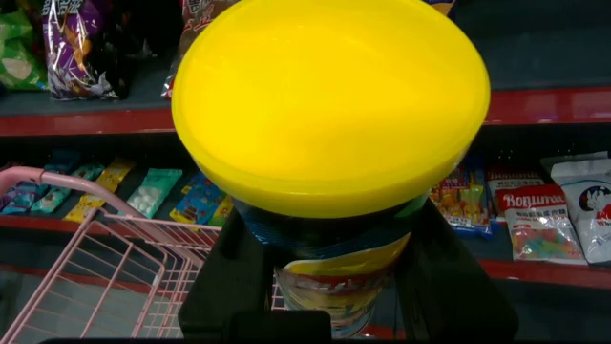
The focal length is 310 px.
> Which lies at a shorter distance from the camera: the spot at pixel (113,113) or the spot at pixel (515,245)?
the spot at pixel (113,113)
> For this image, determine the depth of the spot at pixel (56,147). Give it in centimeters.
117.7 cm
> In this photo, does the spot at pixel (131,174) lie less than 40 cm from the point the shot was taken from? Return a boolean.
false
